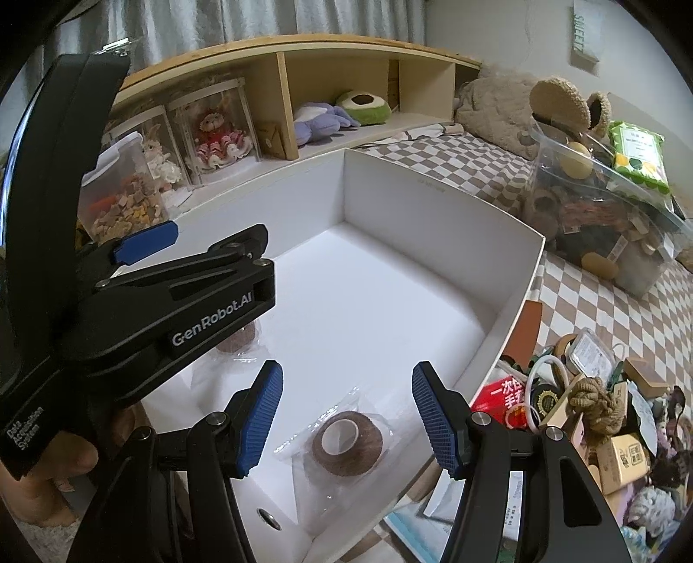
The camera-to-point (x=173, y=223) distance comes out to 16 cm.
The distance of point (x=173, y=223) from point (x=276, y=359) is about 15 cm.
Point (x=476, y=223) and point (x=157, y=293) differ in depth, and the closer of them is point (x=157, y=293).
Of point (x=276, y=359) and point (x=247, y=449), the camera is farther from point (x=276, y=359).
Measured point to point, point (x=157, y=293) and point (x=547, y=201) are 50 cm apart.
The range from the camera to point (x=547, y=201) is 34 cm.
